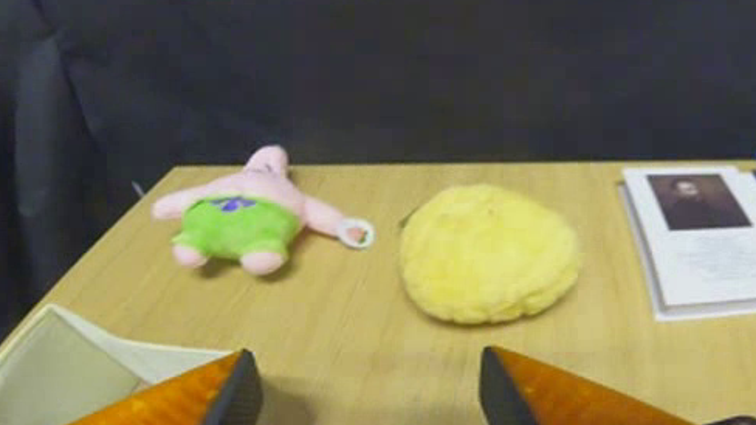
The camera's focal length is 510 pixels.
the yellow plush cushion width, estimated: 15.2 cm
range the yellow plush cushion seen at [488, 261] to the white book seen at [722, 256]: 25.7 cm
